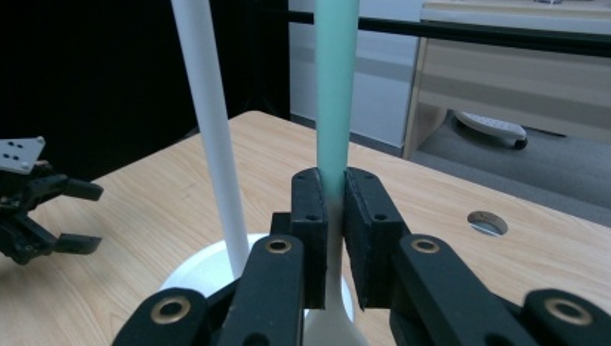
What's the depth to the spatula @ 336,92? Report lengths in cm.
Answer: 8.5 centimeters
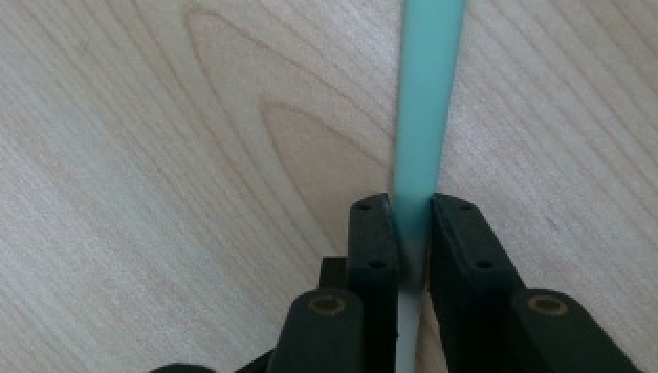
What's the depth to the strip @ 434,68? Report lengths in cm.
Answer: 8.6 centimeters
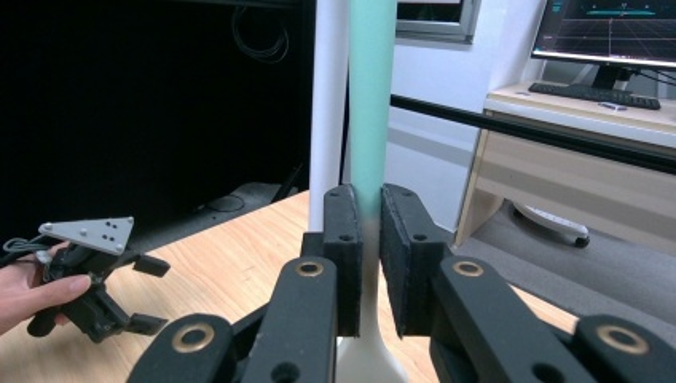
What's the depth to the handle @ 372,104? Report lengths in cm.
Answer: 8.6 centimeters
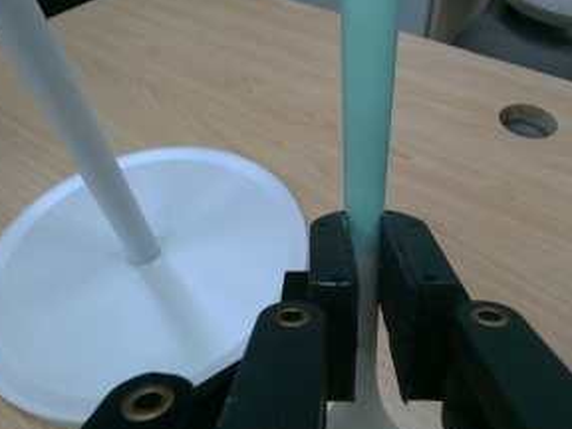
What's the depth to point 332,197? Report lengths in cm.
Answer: 32.2 centimeters
